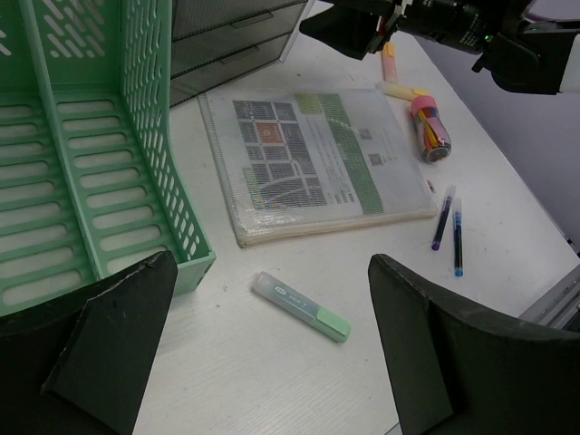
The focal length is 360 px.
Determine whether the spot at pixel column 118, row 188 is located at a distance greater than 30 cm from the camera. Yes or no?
yes

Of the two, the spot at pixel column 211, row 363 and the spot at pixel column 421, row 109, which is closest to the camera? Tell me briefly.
Going with the spot at pixel column 211, row 363.

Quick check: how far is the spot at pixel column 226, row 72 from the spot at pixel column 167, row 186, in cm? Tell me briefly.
About 21.3 cm apart.

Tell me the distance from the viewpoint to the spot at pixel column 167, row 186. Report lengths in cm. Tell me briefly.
It's about 34.2 cm away.

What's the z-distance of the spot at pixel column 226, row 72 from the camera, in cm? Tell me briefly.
Roughly 47.3 cm from the viewpoint.

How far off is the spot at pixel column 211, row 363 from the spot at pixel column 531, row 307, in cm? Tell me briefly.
Estimated: 49.5 cm.

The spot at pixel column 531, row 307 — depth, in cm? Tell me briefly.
Depth: 54.0 cm.

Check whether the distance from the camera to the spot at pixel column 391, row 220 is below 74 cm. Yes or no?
yes

